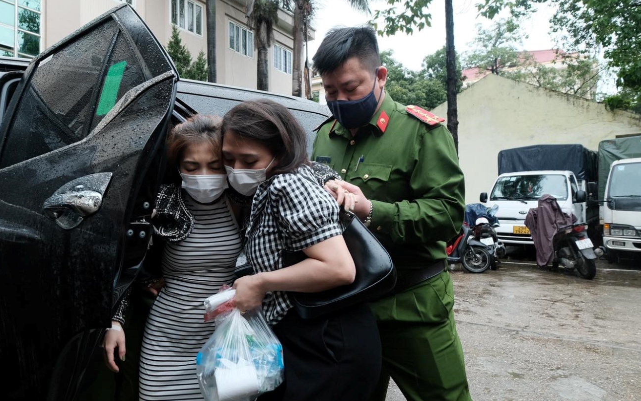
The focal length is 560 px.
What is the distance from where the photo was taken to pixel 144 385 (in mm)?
1638

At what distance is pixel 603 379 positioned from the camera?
3896mm

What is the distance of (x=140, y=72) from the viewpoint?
1581mm

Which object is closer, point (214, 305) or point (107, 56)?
point (214, 305)

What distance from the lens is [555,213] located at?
9.13 metres

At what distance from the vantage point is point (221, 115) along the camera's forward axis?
2.62 metres

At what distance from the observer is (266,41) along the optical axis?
704 inches

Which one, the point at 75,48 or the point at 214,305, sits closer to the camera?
the point at 214,305

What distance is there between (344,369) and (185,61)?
556 inches

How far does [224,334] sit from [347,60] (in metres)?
0.94

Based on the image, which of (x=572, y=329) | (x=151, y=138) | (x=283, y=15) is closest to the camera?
(x=151, y=138)

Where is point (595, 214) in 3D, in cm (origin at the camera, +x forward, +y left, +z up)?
(1286, -595, -31)

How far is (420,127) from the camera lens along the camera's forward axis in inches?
74.4

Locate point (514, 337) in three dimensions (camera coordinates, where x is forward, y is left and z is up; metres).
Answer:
(5.00, -1.65, -1.18)

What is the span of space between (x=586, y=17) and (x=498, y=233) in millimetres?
6015

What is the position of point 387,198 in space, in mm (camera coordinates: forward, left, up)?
(1907, -221, 9)

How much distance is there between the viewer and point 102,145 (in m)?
1.51

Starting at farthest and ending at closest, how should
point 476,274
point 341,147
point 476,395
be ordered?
point 476,274, point 476,395, point 341,147

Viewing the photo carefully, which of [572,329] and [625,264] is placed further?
[625,264]

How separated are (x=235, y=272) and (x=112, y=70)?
74cm

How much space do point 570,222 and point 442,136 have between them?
800cm

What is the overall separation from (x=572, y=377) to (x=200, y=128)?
11.1 ft

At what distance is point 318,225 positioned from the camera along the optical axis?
140cm
